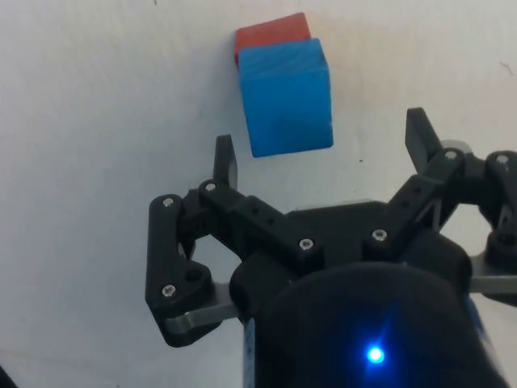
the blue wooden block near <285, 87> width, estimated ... 48mm
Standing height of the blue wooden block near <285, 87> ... 98mm
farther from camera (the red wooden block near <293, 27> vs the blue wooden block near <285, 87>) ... the red wooden block
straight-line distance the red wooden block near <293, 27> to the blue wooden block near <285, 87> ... 70mm
